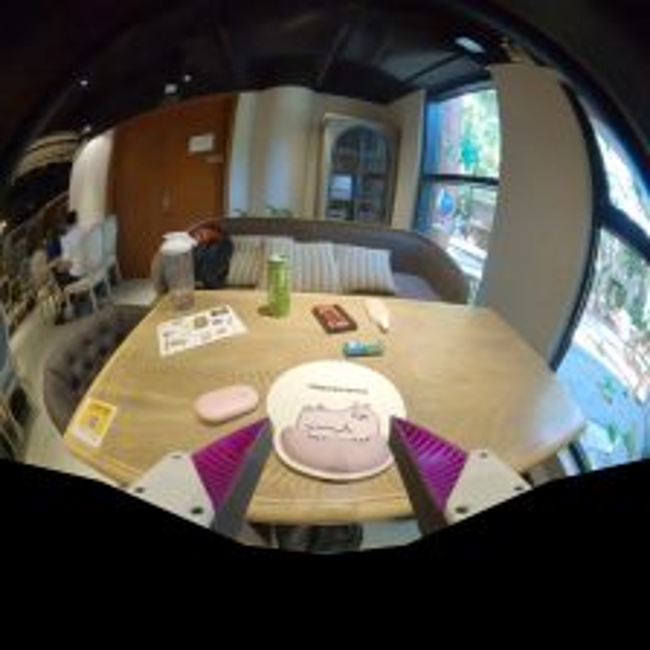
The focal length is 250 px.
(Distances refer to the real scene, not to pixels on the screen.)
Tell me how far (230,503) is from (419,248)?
179.6 centimetres

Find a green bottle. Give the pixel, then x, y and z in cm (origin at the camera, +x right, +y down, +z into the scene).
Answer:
(280, 282), at (-11.1, -10.1, 60.7)

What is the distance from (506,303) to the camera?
1.185 m

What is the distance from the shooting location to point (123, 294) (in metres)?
2.445

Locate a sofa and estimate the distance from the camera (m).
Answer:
(349,233), 1.633 m

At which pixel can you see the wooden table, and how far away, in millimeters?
[436, 364], 525 millimeters

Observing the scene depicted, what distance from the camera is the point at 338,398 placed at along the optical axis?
0.418 meters

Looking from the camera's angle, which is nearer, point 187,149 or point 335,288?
point 335,288

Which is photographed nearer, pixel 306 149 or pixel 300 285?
pixel 300 285

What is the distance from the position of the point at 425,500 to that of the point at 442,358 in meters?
0.523

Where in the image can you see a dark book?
(335, 317)

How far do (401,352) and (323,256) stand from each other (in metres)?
1.037

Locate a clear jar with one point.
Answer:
(178, 271)

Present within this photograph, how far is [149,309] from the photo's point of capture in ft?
2.624

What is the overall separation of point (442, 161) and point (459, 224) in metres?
0.767

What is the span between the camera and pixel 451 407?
16.13 inches

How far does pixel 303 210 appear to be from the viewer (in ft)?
9.567

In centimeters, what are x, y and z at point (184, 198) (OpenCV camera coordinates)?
(-181.8, -161.7, 259.6)

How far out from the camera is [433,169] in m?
2.042

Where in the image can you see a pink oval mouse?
(227, 404)

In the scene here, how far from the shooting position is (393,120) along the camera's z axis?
2.291 meters

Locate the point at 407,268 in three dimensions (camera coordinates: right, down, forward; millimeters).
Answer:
(562, -383, 1647)

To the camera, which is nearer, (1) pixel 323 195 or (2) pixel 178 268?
(2) pixel 178 268
